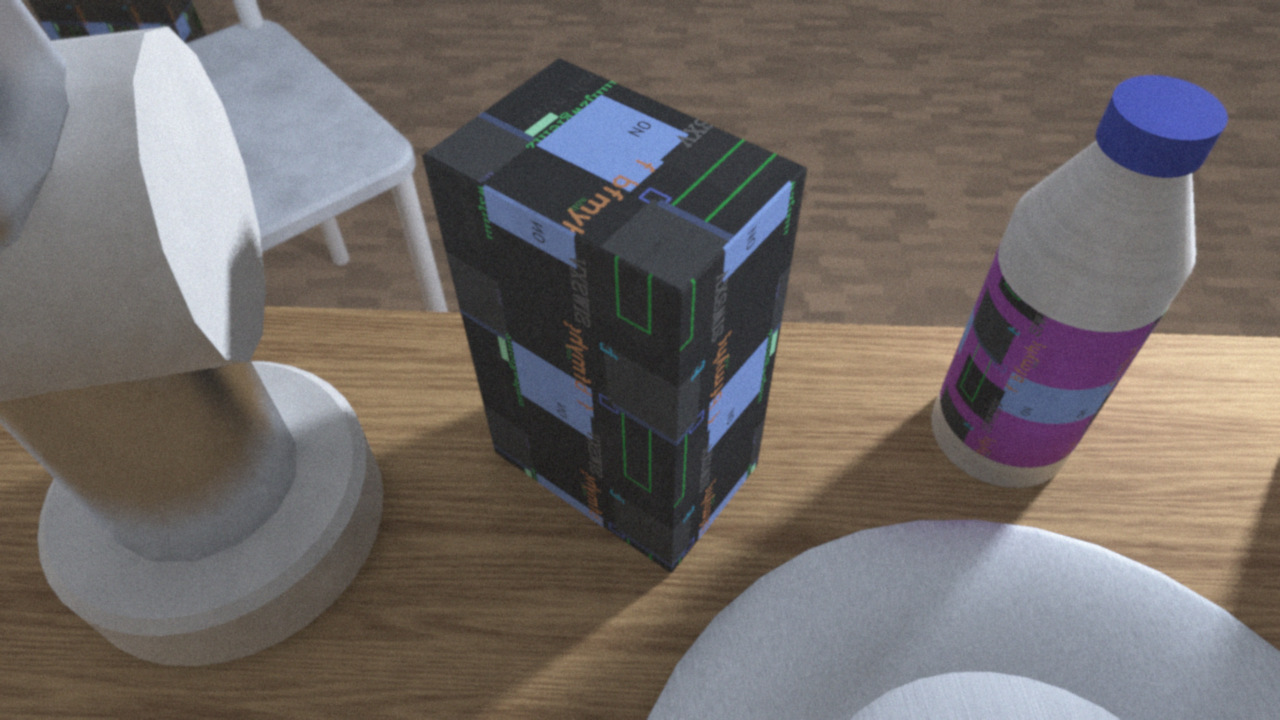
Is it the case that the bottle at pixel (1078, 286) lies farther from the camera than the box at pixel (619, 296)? yes
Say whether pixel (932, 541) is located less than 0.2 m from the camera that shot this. no
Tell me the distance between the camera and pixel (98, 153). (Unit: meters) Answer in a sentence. From the look of it, pixel (98, 153) is 0.195 m from the camera.
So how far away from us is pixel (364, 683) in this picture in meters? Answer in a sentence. Relative to the camera, pixel (364, 683) sits at a depth of 0.315 m.
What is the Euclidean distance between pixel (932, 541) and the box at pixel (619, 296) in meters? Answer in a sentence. Pixel (932, 541) and the box at pixel (619, 296) sit about 0.167 m from each other.
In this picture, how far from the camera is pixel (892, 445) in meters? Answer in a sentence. Pixel (892, 445) is at a depth of 0.375 m.
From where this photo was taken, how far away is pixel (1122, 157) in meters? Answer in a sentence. Pixel (1122, 157) has a depth from the camera of 0.257 m.
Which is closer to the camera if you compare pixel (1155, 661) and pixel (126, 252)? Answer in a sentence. Between pixel (1155, 661) and pixel (126, 252), the one closer to the camera is pixel (126, 252).
